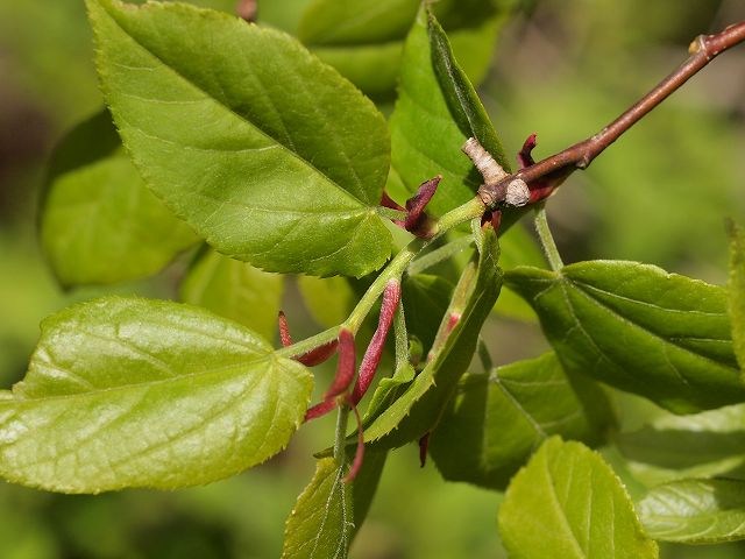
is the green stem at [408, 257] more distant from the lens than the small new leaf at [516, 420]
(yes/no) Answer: no
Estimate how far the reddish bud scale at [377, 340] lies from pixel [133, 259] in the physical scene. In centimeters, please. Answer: 7.1 centimeters
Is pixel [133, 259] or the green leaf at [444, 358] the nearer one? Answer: the green leaf at [444, 358]
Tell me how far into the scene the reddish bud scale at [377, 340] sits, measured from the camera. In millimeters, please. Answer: 137 millimeters
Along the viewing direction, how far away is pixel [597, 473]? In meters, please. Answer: 0.147 meters
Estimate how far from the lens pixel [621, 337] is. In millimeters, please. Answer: 153 millimeters
